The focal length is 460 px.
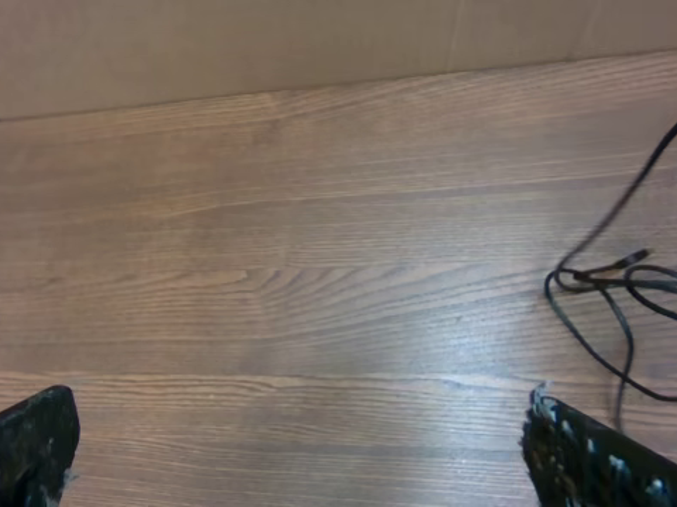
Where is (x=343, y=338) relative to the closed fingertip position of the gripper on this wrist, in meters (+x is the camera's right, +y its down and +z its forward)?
(0.012, 0.061, 0.417)

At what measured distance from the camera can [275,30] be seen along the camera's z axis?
52.6cm

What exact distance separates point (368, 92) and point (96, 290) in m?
0.44

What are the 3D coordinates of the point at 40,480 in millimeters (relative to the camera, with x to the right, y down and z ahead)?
(-55, 42, 80)

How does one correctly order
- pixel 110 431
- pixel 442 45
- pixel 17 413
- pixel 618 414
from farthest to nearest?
pixel 442 45 → pixel 110 431 → pixel 618 414 → pixel 17 413

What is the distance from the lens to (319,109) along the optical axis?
0.61 metres

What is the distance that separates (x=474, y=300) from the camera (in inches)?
20.01

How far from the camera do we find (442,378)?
487 mm

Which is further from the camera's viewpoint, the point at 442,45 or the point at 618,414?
the point at 442,45

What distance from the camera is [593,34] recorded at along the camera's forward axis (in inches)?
21.52

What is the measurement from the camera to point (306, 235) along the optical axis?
0.55m

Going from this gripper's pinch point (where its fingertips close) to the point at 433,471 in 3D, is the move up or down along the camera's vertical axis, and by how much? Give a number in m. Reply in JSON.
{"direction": "down", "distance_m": 0.183}

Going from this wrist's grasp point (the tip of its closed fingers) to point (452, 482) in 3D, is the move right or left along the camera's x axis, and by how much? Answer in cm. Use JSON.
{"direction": "right", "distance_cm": 11.9}

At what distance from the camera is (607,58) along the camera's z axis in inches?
22.81

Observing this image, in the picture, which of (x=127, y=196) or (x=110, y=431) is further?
(x=127, y=196)

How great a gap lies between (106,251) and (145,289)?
0.08 m

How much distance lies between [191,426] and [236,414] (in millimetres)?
54

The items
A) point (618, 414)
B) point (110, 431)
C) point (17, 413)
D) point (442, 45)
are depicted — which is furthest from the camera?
point (442, 45)

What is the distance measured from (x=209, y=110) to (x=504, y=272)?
1.438ft

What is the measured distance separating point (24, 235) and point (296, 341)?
416 millimetres

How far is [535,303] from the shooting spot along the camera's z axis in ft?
1.64

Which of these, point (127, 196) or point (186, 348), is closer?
point (186, 348)

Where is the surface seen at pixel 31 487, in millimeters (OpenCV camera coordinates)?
(-56, 43, 79)

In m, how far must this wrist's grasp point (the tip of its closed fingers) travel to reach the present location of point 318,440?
0.42

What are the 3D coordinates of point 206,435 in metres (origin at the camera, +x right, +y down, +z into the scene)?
(-0.146, 0.202, 0.495)

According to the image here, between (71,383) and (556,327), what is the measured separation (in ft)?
1.83

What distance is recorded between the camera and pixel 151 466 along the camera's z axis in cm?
49.1
